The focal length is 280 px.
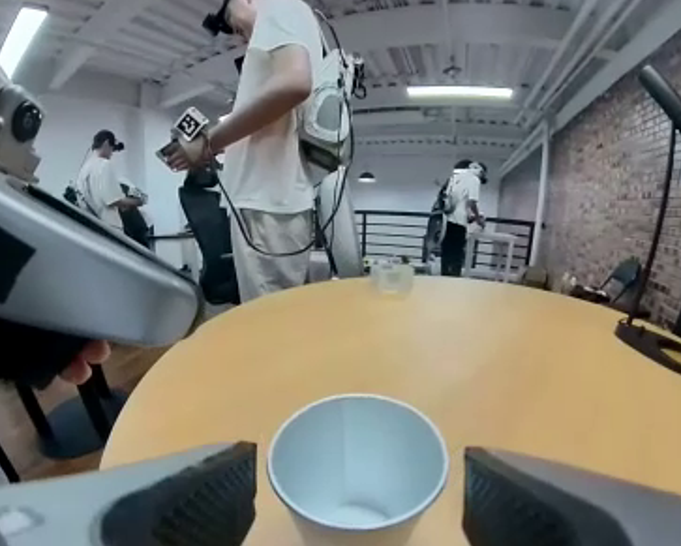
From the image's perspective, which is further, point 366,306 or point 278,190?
point 278,190

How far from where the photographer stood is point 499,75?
3.170 metres

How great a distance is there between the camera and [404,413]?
12.0cm

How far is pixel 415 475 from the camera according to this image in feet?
0.362

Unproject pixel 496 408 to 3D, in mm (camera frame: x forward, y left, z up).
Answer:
(246, -162, -138)

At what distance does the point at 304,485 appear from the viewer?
0.115 m

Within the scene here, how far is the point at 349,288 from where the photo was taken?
27.89 inches

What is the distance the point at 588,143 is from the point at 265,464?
4.022 metres

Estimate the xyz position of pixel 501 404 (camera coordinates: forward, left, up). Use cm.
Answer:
(25.3, -17.2, -13.7)

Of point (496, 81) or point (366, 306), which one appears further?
point (496, 81)

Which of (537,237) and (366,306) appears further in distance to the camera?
(537,237)

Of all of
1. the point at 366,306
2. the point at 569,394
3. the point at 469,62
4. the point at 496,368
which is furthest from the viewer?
the point at 469,62

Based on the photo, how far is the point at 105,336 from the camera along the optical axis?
0.252 feet

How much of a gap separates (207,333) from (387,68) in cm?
436.0

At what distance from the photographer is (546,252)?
359.9 centimetres

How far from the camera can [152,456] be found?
18.5 centimetres

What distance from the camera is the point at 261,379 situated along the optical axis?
1.012 feet

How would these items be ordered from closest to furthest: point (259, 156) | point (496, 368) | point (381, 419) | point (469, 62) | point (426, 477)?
point (426, 477)
point (381, 419)
point (496, 368)
point (259, 156)
point (469, 62)

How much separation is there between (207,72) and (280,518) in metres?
4.513

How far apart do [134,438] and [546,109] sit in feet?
16.492

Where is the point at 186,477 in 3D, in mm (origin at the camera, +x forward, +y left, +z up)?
(57, 41, -52)

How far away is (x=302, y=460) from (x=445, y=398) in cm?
20.7

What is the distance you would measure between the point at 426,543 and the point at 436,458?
88mm
